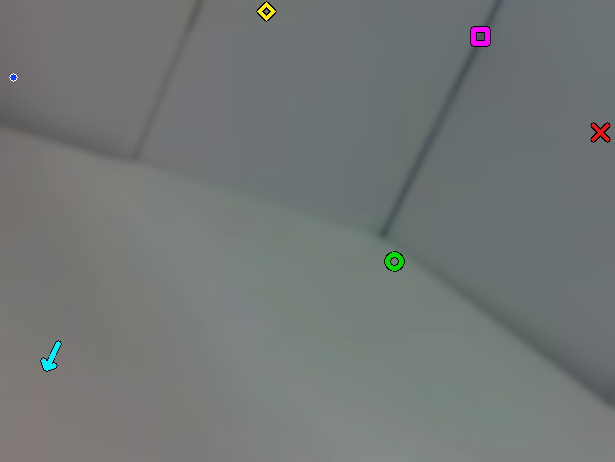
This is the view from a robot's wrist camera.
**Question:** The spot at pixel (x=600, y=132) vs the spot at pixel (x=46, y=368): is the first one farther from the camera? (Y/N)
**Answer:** Y.

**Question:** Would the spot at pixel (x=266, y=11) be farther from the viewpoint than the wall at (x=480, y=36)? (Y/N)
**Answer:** N.

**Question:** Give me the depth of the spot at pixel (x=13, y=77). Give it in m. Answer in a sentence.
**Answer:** The camera depth at the spot at pixel (x=13, y=77) is 0.939 metres.

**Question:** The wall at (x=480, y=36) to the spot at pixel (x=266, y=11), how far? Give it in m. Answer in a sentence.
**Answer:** The Euclidean distance from the wall at (x=480, y=36) to the spot at pixel (x=266, y=11) measures 0.327 metres.

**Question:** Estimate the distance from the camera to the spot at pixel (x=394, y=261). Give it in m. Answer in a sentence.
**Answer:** In camera coordinates, the spot at pixel (x=394, y=261) has a depth of 1.187 metres.

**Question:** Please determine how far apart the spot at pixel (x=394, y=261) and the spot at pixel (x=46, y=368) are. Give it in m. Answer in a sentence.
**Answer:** Between the spot at pixel (x=394, y=261) and the spot at pixel (x=46, y=368), the distance is 0.709 metres.

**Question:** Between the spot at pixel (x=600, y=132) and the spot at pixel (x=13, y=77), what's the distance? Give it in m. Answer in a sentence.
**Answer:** The Euclidean distance from the spot at pixel (x=600, y=132) to the spot at pixel (x=13, y=77) measures 0.641 metres.

